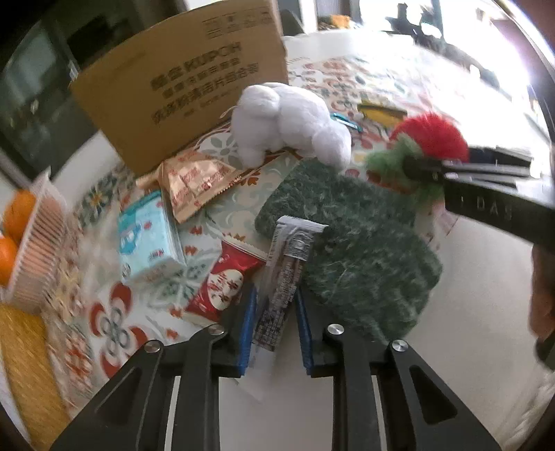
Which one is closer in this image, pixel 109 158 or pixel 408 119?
pixel 408 119

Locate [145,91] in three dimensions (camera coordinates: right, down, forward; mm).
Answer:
(-125, -140, 142)

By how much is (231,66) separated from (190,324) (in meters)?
0.254

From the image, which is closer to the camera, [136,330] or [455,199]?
[455,199]

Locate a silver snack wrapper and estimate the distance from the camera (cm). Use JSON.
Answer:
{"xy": [284, 278], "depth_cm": 10.8}

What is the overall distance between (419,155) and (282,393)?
188 mm

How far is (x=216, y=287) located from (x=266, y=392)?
0.077 metres

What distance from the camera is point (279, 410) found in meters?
0.103

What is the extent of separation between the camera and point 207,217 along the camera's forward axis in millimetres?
175

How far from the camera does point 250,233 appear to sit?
0.162 metres

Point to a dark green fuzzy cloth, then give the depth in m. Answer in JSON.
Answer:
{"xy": [350, 239], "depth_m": 0.120}

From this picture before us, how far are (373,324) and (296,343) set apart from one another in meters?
0.053

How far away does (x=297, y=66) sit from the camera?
306 millimetres

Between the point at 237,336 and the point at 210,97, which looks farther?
the point at 210,97

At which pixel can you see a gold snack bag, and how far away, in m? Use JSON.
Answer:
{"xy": [194, 180], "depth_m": 0.163}

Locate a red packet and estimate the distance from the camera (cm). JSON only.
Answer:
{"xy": [225, 284], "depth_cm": 12.7}

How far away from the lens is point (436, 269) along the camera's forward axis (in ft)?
0.332

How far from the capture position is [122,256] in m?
0.138

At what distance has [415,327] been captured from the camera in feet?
0.366

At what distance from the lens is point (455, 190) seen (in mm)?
74

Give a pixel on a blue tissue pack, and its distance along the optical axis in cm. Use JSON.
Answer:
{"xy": [149, 239], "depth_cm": 14.0}

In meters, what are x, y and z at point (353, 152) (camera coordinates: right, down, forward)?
(0.075, -0.080, 0.183)
